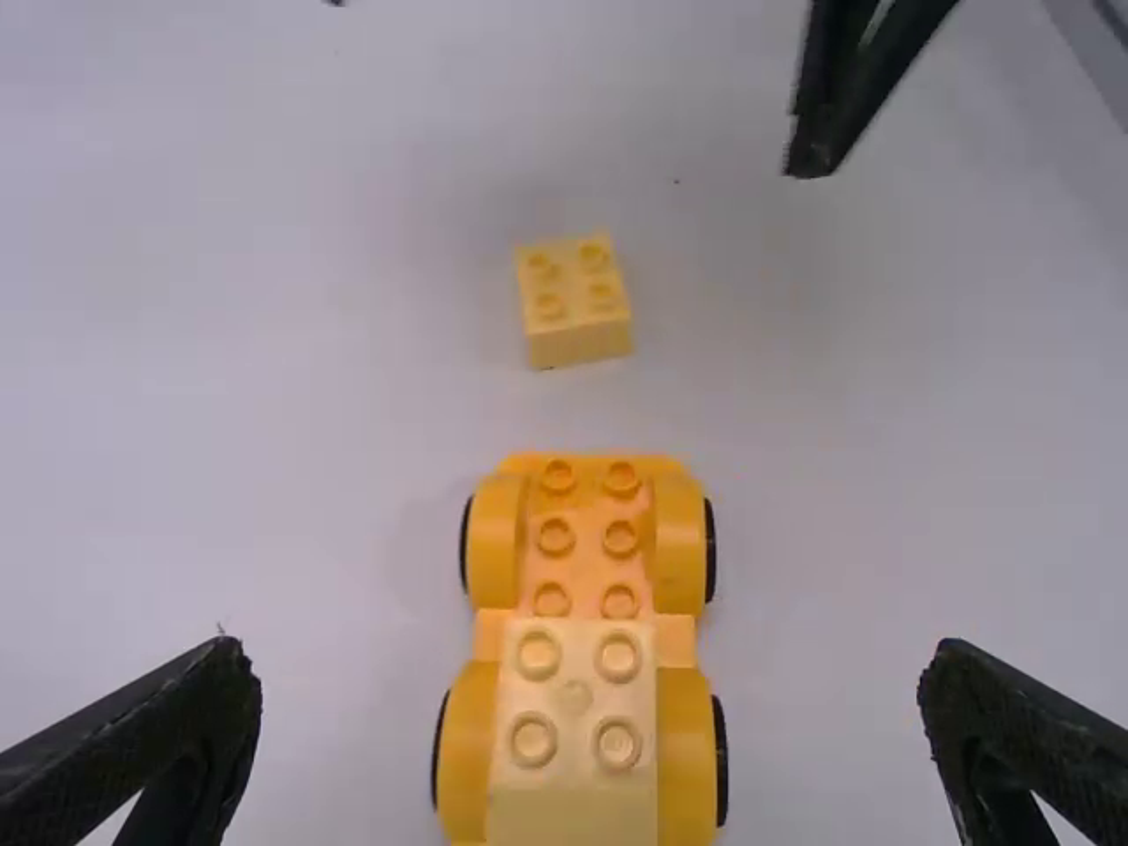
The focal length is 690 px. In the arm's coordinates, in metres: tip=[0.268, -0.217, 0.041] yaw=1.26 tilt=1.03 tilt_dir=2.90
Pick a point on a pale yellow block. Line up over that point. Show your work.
Pale yellow block: pixel (573, 767)
Spot straight below the gripper: (606, 730)
Offset right in the picture ≈ -0.006 m
Offset up in the picture ≈ -0.006 m
Picture right, in the arm's axes = (cos(yaw), sin(yaw)) = (cos(1.26), sin(1.26)) = (0.306, 0.952)
Picture up, in the arm's axes = (-sin(yaw), cos(yaw)) = (-0.952, 0.306)
Move = offset right × picture right + offset up × picture up = -0.006 × (0.306, 0.952) + (-0.006) × (-0.952, 0.306) = (0.004, -0.008) m
Goal = tip + move = (0.268, -0.217) + (0.004, -0.008) = (0.272, -0.225) m
Distance to move = √(0.004² + (-0.008)²) = 0.009 m
Already lined up (within 0.02 m)? 0.009 < 0.02, so yes
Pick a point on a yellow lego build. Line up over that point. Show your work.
Yellow lego build: pixel (573, 295)
Spot straight below the gripper: (606, 730)
Offset right in the picture ≈ -0.009 m
Offset up in the picture ≈ 0.126 m
Picture right, in the arm's axes = (cos(yaw), sin(yaw)) = (cos(1.26), sin(1.26)) = (0.306, 0.952)
Picture up, in the arm's axes = (-sin(yaw), cos(yaw)) = (-0.952, 0.306)
Move = offset right × picture right + offset up × picture up = -0.009 × (0.306, 0.952) + 0.126 × (-0.952, 0.306) = (-0.123, 0.030) m
Goal = tip + move = (0.268, -0.217) + (-0.123, 0.030) = (0.145, -0.187) m
Distance to move = √((-0.123)² + 0.030²) = 0.127 m
Already lined up (within 0.02 m)? 0.127 ≥ 0.02, so no
